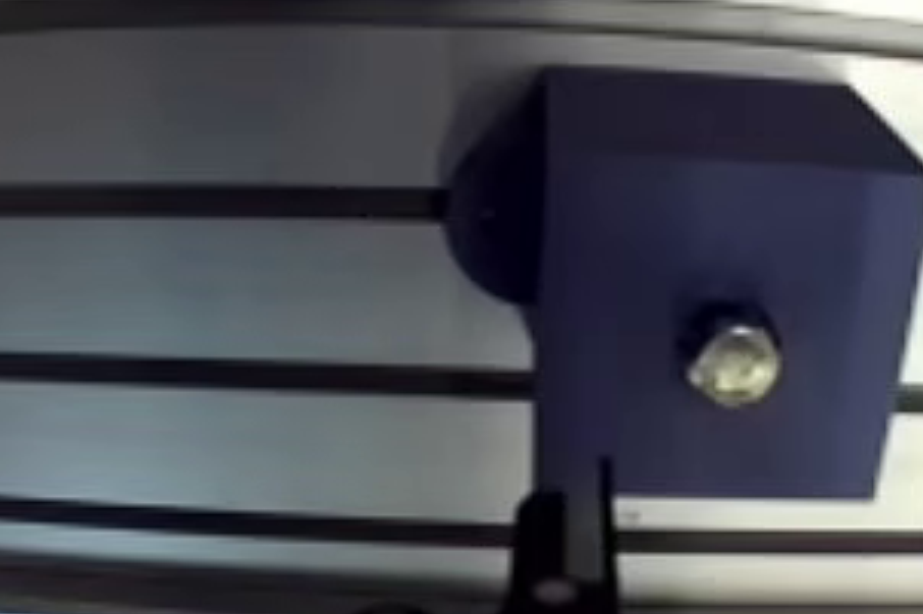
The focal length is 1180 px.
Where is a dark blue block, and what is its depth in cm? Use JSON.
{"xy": [735, 187], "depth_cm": 21.4}
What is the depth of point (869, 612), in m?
0.35
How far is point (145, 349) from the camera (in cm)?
30.4
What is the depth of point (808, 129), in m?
0.24
